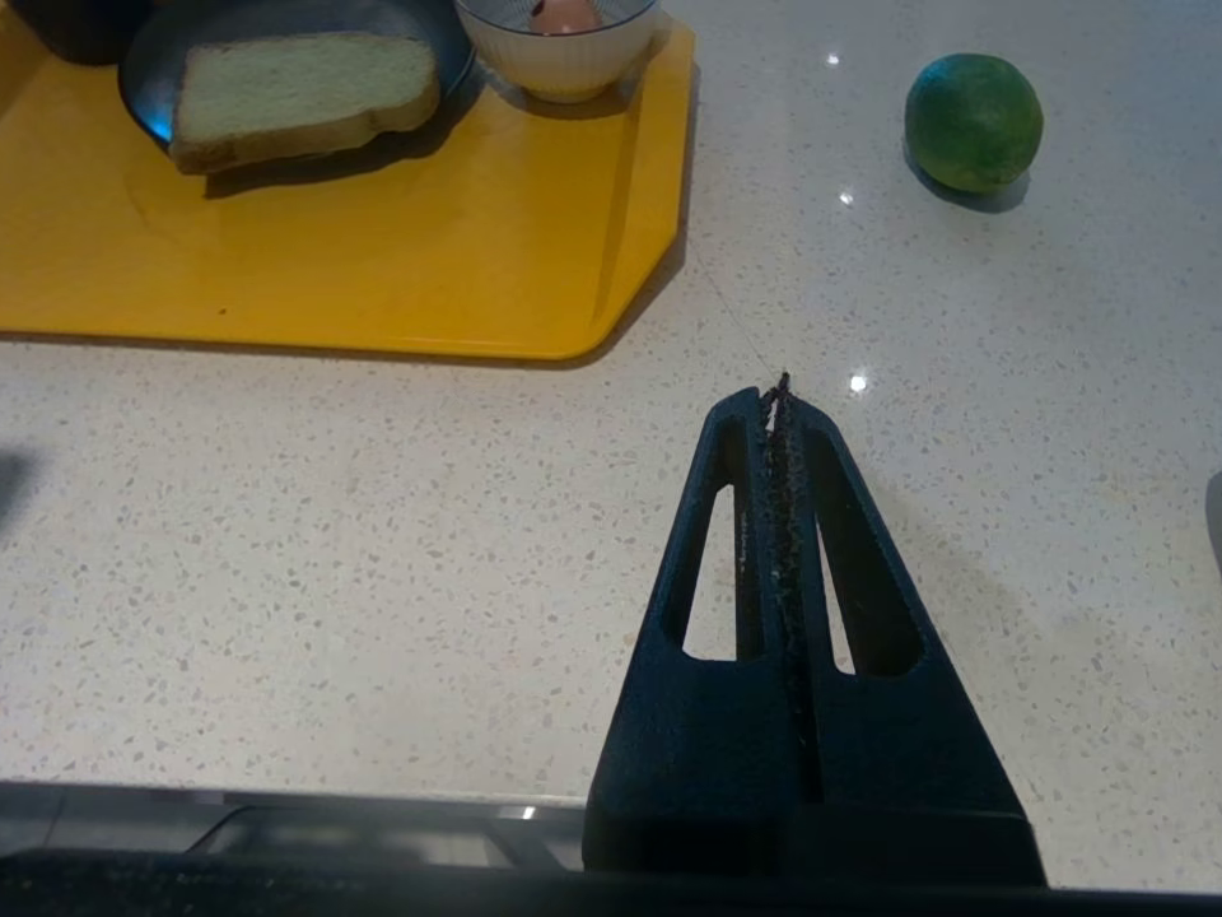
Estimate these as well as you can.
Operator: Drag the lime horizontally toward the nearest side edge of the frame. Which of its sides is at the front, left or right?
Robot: Right
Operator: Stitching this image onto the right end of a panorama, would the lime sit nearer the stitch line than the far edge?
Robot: No
